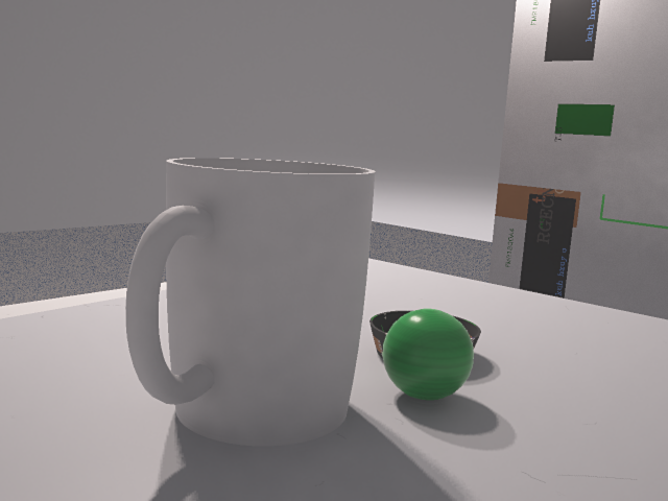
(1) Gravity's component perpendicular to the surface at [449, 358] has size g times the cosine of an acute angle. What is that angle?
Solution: 77 deg
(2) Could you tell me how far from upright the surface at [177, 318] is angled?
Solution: 3 deg
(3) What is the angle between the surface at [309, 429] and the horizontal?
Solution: 83 deg
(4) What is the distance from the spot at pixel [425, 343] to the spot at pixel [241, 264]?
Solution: 9.2 centimetres
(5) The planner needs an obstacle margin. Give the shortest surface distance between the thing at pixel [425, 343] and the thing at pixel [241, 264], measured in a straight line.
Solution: 1.5 centimetres
